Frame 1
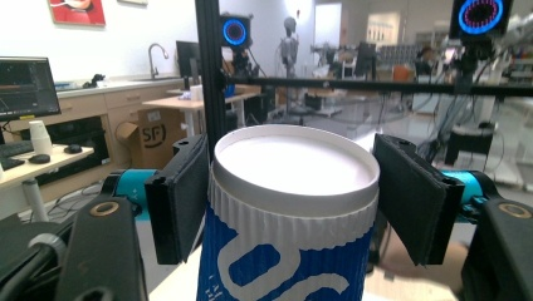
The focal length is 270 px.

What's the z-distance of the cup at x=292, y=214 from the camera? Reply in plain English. It's 7.3 cm away.
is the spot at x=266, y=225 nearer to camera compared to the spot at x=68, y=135 Yes.
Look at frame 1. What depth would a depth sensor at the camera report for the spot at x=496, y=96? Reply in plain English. About 82.3 cm.
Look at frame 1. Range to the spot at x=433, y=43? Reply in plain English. Its depth is about 427.3 cm.
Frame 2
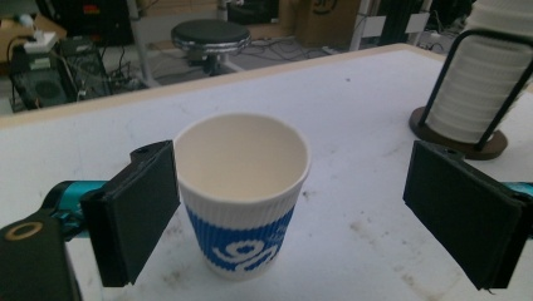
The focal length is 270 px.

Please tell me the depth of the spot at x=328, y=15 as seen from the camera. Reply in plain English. Roughly 246.3 cm.
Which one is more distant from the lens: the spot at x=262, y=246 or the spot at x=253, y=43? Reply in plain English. The more distant is the spot at x=253, y=43.
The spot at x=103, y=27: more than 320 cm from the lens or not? No.
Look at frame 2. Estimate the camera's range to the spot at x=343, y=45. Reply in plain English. I'd say 262.6 cm.
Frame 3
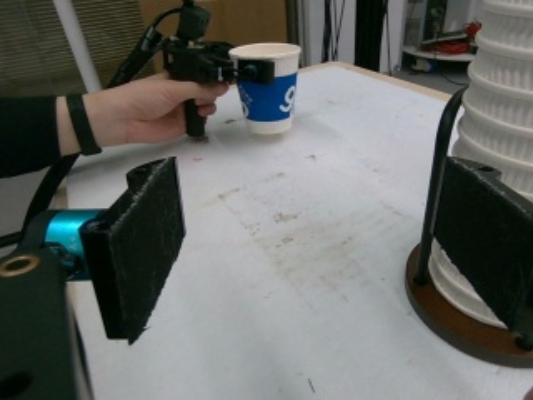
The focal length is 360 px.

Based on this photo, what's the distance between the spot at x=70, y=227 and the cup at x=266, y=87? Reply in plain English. Somewhere around 34.8 cm.
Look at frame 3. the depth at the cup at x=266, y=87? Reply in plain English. The camera is 39.8 cm from the cup at x=266, y=87.
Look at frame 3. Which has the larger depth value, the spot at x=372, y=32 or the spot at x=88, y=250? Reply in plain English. The spot at x=372, y=32 sits farther back.
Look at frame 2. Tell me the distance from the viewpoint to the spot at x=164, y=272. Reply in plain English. The depth is 18.9 cm.
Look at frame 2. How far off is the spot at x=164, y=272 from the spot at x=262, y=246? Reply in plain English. 8.1 cm or so.
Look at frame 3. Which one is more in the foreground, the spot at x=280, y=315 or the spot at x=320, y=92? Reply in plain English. The spot at x=280, y=315 is closer to the camera.
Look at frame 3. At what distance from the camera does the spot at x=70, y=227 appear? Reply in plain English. The depth is 7.8 cm.
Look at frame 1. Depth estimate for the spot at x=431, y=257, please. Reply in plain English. It's roughly 7.2 cm from the lens.
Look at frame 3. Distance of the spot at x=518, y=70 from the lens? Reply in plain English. Its depth is about 13.8 cm.
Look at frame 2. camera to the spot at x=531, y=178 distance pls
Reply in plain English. I'd say 28.5 cm.
